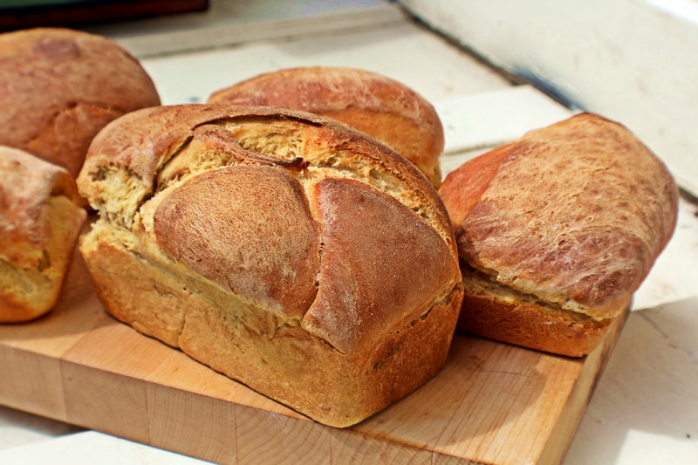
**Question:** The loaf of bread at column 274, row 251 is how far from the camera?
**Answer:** roughly 653 mm

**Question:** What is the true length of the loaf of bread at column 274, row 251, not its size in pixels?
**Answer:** roughly 220 mm

